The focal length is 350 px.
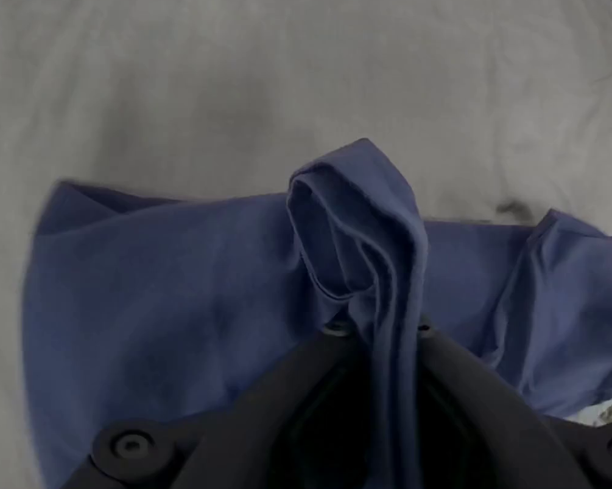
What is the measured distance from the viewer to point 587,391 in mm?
210

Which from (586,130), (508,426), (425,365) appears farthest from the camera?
(586,130)

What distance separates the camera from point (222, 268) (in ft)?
0.513

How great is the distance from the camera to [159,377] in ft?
0.466

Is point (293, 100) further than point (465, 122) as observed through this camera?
No

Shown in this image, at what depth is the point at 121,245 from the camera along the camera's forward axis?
5.76 inches

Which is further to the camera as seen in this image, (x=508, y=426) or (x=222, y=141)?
(x=222, y=141)

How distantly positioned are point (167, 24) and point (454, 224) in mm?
221

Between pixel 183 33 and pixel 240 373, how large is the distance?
0.190 metres

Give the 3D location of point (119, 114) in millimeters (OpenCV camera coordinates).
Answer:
(-105, -62, 165)

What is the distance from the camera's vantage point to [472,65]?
0.827 feet

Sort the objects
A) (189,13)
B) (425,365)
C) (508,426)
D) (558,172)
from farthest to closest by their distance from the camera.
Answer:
(558,172) → (189,13) → (425,365) → (508,426)

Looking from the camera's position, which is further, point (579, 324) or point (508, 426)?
point (579, 324)

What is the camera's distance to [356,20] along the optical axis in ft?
0.721

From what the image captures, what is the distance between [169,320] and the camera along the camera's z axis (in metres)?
0.147

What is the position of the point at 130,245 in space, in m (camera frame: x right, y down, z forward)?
(-0.079, 0.004, 0.147)

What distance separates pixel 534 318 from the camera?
0.596ft

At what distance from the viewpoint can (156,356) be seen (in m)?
0.143

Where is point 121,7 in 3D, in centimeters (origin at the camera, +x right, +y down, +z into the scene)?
(-12.8, -13.7, 16.7)

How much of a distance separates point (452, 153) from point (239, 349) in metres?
0.192

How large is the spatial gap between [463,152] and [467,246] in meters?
0.082

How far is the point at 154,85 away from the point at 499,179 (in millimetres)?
256

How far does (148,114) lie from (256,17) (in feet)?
0.324
